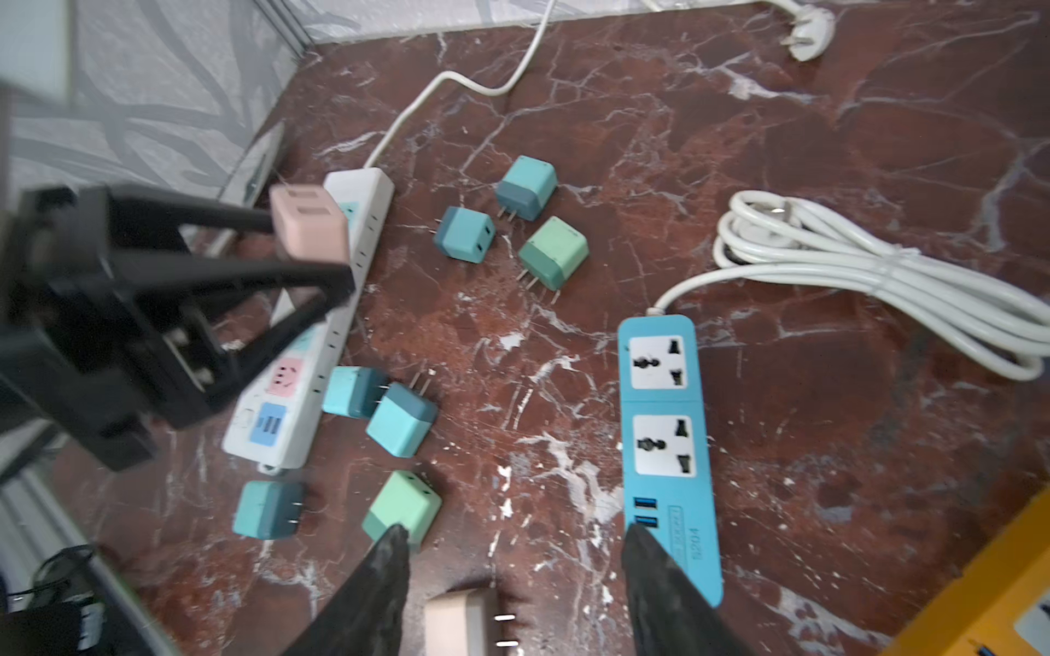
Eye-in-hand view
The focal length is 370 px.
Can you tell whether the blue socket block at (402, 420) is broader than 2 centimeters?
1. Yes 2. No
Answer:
1
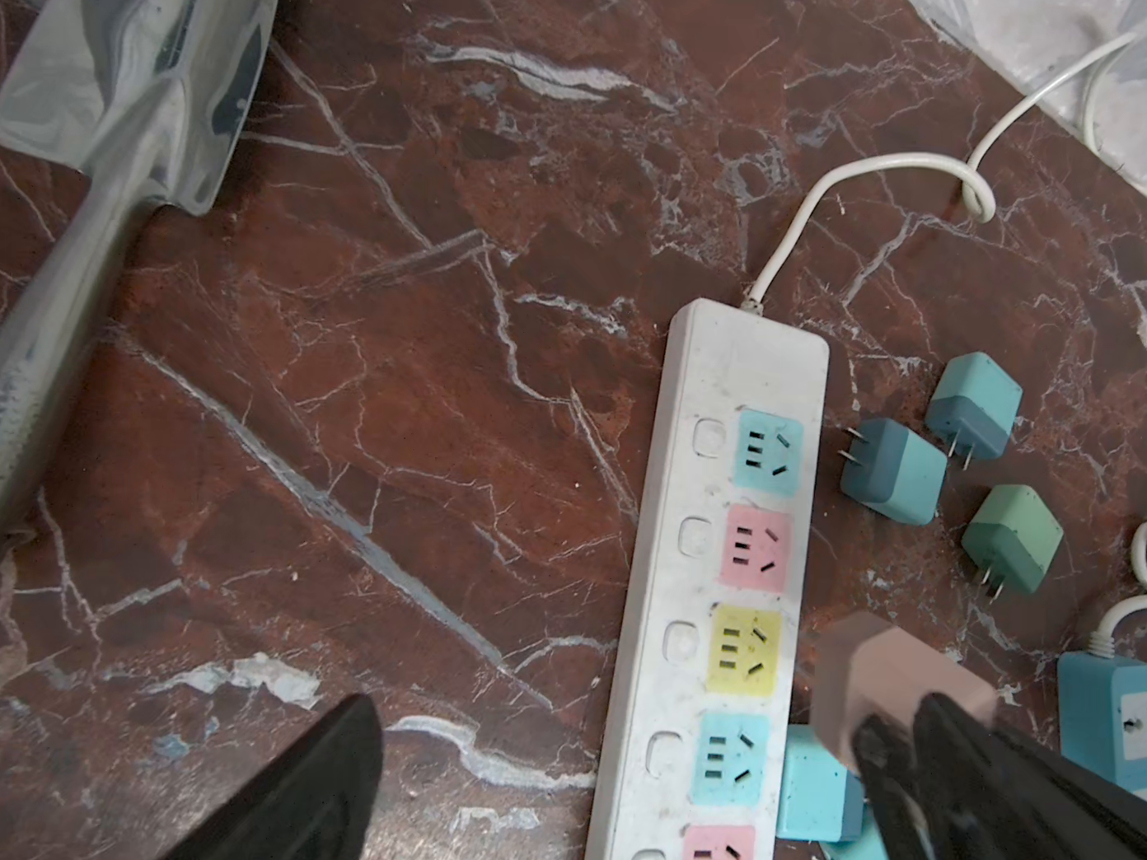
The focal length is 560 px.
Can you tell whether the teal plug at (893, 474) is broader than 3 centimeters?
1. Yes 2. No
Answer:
1
